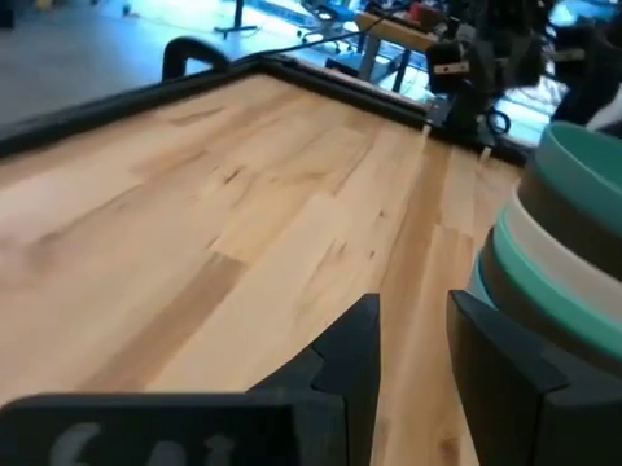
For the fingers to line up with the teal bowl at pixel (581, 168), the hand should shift 8.5cm to the right.
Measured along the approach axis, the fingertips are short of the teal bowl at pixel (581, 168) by 9.5cm.
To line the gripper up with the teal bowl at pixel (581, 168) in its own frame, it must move 1.9cm up.
